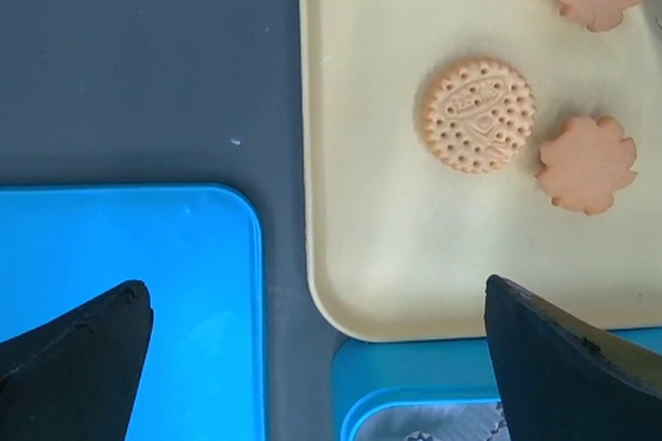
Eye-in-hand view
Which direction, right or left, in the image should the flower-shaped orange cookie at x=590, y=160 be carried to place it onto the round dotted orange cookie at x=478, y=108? Left
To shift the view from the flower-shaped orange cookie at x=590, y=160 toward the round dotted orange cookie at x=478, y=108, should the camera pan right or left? Left
